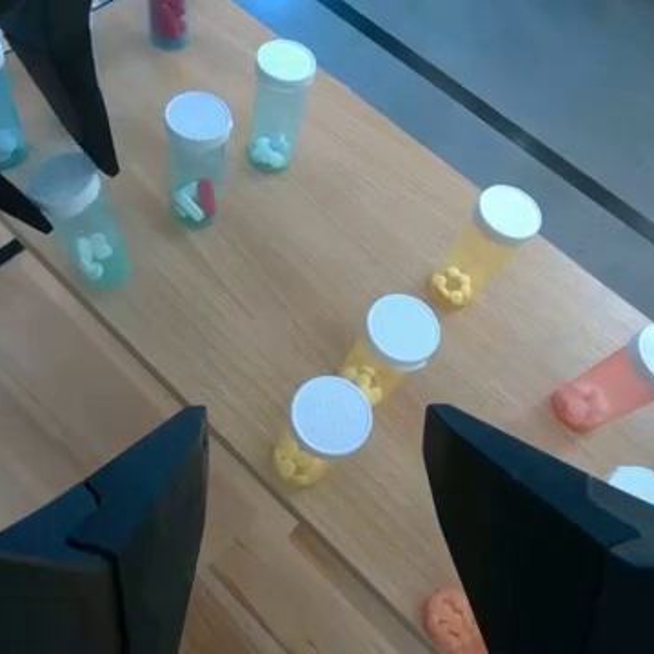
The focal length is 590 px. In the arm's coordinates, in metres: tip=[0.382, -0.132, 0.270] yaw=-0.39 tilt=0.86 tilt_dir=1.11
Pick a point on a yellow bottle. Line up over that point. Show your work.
Yellow bottle: pixel (324, 436)
Going straight down, the gripper lands at: (244, 578)
Offset right in the image ≈ 0.012 m
Offset up in the image ≈ 0.022 m
Image right, in the arm's axes = (cos(yaw), sin(yaw)) = (cos(-0.39), sin(-0.39)) = (0.925, -0.380)
Image up, in the arm's axes = (-sin(yaw), cos(yaw)) = (0.380, 0.925)
Move = offset right × image right + offset up × image up = 0.012 × (0.925, -0.380) + 0.022 × (0.380, 0.925) = (0.019, 0.016) m
Target = tip + move = (0.382, -0.132) + (0.019, 0.016) = (0.401, -0.116) m
Distance to move = √(0.019² + 0.016²) = 0.025 m
Lined up already (within 0.02 m)? 0.025 ≥ 0.02, so no
